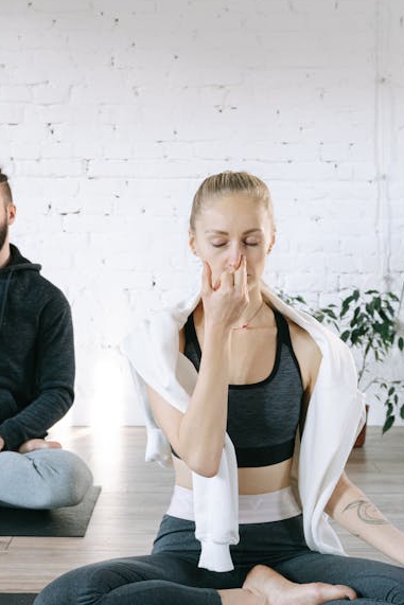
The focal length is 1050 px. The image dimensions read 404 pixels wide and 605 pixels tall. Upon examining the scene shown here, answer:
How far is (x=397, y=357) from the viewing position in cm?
475

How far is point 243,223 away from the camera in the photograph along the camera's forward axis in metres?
1.90

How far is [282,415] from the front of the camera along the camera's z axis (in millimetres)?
2041

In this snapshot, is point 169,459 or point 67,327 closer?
point 169,459

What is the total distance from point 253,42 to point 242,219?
9.69ft

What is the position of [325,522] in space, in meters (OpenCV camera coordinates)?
(0.23, 0.42, 2.06)

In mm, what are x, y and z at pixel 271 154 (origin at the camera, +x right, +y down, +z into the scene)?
(314, -665, 4681)

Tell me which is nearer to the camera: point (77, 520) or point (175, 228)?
point (77, 520)

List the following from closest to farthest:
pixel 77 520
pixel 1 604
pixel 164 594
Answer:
pixel 164 594, pixel 1 604, pixel 77 520

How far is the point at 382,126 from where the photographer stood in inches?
184

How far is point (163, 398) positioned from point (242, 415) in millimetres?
162

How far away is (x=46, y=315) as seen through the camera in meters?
3.19

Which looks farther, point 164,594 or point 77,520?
point 77,520

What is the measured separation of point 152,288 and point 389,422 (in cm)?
122

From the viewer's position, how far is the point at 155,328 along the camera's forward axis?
1.99 m

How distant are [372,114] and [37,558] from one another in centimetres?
280

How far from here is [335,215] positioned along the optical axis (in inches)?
185

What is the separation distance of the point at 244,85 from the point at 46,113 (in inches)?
35.6

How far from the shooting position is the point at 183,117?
4672mm

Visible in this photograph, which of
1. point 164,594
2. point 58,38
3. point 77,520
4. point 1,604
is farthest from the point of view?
point 58,38

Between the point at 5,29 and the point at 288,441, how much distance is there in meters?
3.17

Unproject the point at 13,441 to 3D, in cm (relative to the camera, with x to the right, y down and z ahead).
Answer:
(-55, 40, 307)

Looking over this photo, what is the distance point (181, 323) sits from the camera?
6.67 ft
